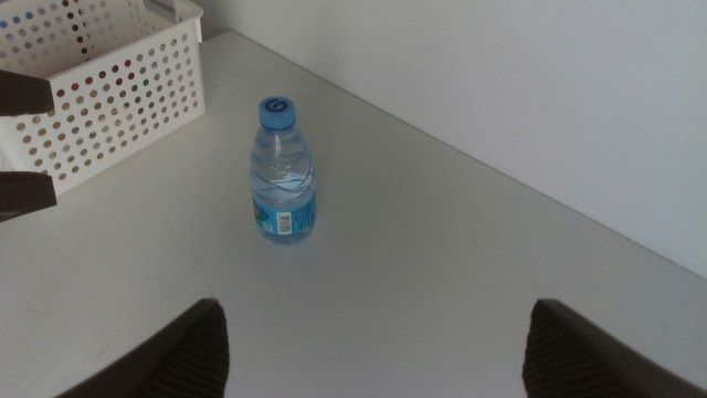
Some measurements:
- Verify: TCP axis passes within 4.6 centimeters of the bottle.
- Nope
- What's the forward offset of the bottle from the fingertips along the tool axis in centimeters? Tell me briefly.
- Roughly 34.3 centimeters.
